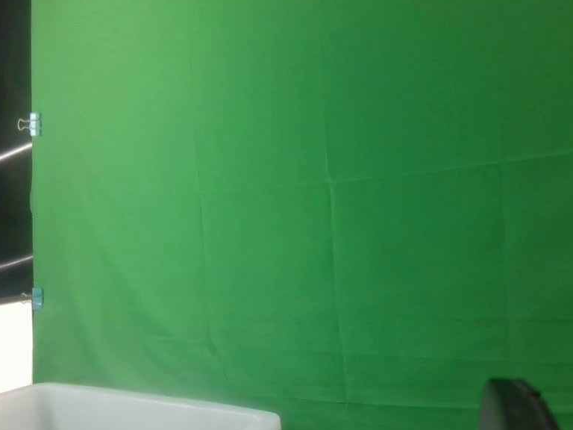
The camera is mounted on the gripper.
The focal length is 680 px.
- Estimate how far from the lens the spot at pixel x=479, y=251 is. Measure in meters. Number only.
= 0.690
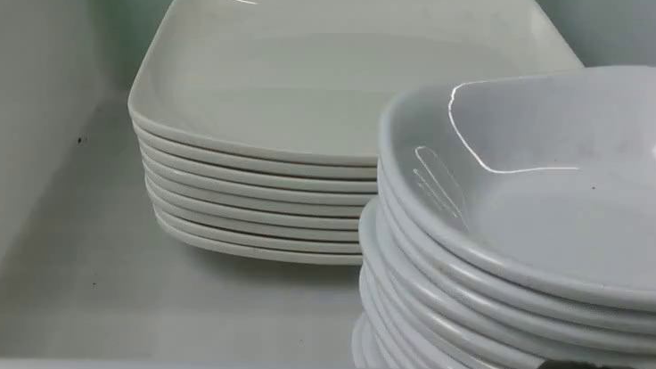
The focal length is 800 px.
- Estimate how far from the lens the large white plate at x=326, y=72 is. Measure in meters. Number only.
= 0.460
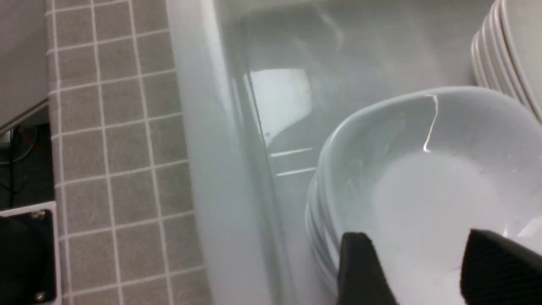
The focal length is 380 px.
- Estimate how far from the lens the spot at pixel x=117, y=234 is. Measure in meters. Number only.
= 0.326
